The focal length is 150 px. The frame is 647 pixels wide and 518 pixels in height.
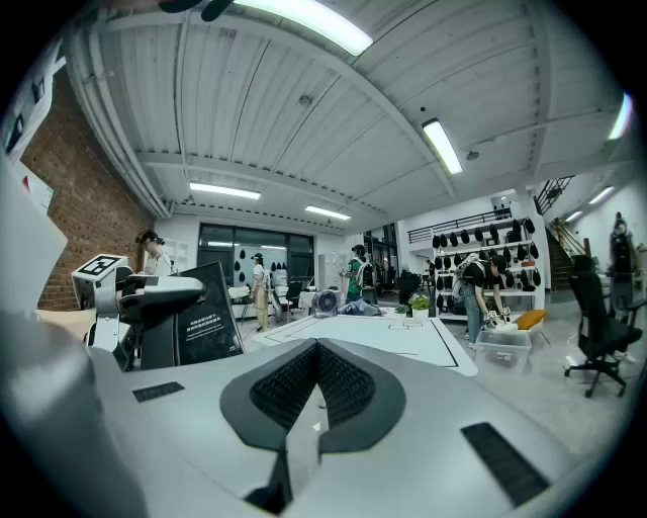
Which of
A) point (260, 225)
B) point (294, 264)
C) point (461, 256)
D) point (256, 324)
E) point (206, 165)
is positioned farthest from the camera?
point (294, 264)

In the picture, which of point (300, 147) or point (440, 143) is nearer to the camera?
point (440, 143)

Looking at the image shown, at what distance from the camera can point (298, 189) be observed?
2760 mm

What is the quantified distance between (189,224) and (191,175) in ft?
5.62

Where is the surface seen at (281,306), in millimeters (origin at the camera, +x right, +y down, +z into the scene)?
(-846, 952, 3349)

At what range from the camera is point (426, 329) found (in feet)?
2.00

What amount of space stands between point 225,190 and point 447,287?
4551 millimetres

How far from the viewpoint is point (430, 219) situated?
6.86 meters

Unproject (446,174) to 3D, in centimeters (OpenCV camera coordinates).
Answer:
(235.3, -165.4, 211.8)

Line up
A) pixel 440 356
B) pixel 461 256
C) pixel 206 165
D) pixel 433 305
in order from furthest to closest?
pixel 433 305
pixel 461 256
pixel 206 165
pixel 440 356

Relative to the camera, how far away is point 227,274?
3.96m

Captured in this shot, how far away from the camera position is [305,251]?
5.32 metres

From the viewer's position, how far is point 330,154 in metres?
2.10

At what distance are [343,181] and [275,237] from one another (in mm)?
2853

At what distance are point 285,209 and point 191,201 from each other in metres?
2.47

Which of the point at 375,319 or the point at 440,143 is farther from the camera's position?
the point at 440,143

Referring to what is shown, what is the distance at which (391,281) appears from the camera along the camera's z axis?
5.56m

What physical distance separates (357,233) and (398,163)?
320.3 centimetres

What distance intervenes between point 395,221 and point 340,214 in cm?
191.8

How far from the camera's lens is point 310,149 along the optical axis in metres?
1.98

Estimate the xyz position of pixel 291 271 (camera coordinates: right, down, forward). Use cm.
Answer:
(-89.7, 25.5, 496.9)

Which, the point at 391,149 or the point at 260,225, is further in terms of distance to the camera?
the point at 260,225

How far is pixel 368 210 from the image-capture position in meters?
3.87
